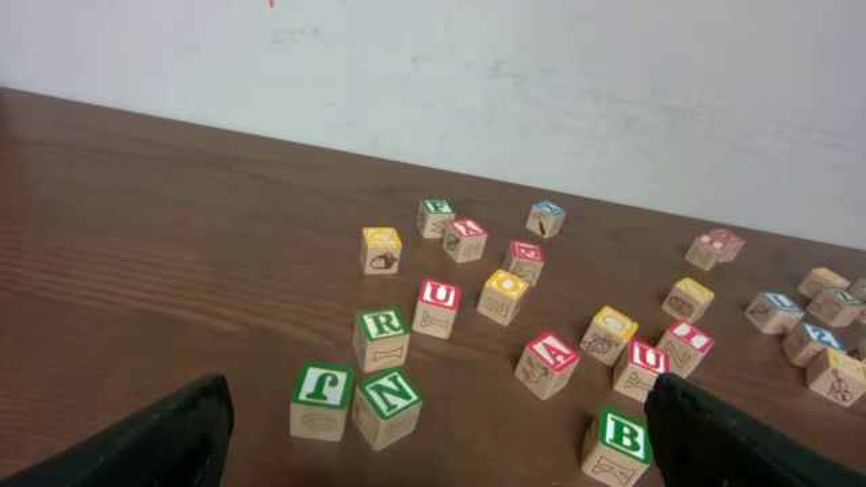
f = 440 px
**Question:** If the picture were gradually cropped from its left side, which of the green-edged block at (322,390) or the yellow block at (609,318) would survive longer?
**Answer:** The yellow block

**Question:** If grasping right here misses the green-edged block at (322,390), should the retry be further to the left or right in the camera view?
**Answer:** Left

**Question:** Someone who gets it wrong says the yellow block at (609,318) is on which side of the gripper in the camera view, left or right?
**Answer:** Left

